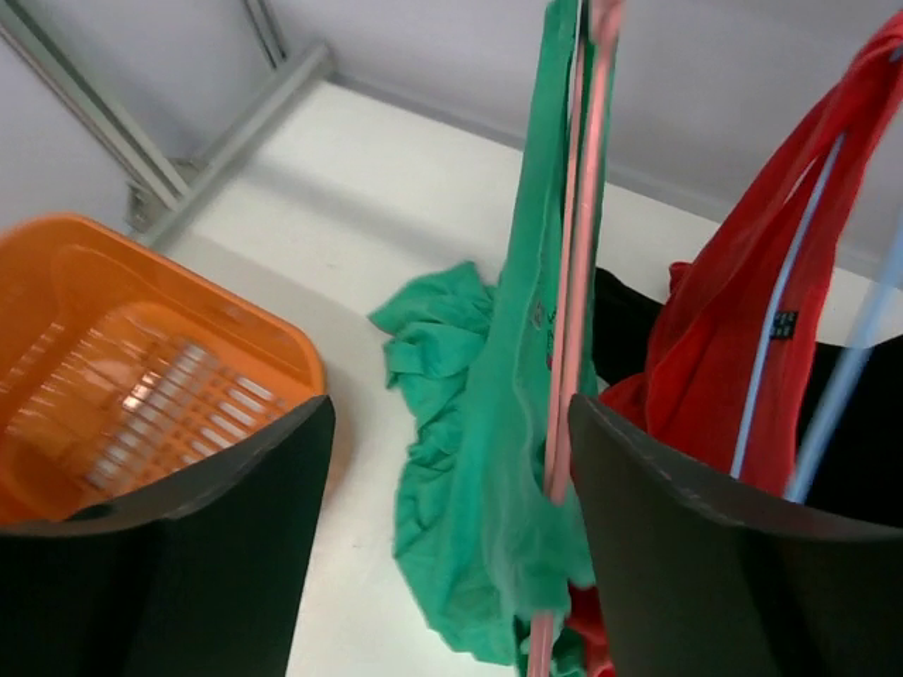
To line up with the black garment seen at <857, 476>, should the gripper slide right or left?
[a] right [b] left
[a] right
On the image's horizontal axis, does the red cloth seen at <687, 395> fall left or right of the black garment seen at <857, 476>?
[a] right [b] left
[b] left
